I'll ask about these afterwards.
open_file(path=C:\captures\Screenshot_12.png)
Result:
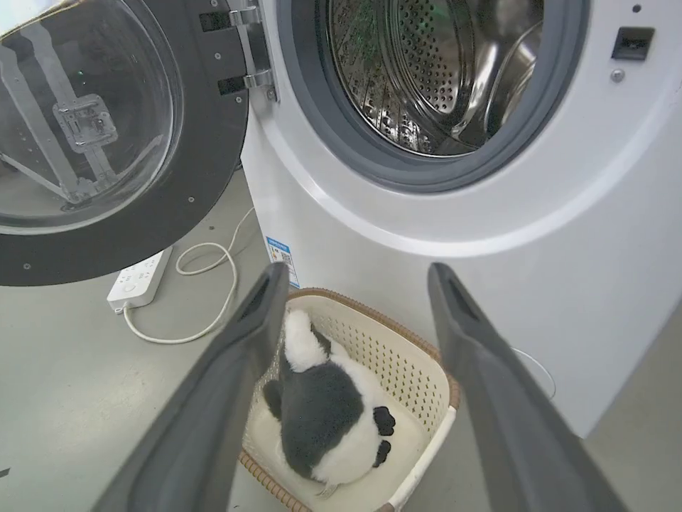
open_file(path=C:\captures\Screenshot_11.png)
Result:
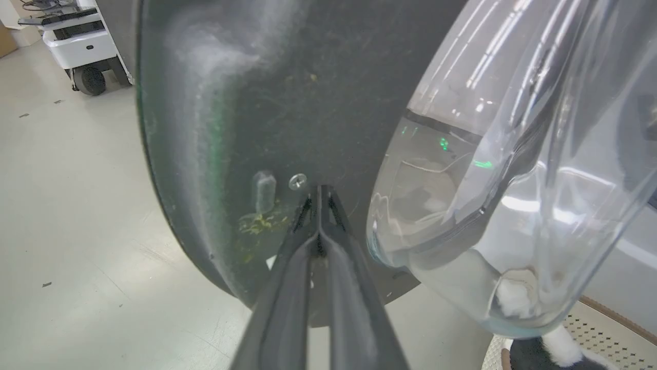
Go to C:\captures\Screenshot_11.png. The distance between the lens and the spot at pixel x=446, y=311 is 55.4 cm.
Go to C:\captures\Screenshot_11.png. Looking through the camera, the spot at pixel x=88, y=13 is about 97.6 cm away.
